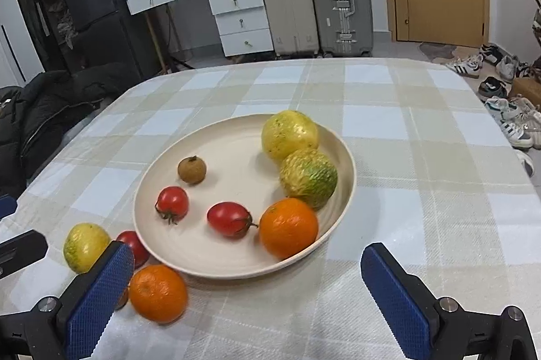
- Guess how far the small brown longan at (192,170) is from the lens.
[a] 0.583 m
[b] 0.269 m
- [b] 0.269 m
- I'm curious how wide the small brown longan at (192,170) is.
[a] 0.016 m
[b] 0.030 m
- [b] 0.030 m
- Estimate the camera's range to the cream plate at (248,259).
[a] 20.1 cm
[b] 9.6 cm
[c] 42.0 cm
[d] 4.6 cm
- [a] 20.1 cm
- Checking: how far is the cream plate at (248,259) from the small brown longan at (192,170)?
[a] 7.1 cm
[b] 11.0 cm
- [b] 11.0 cm
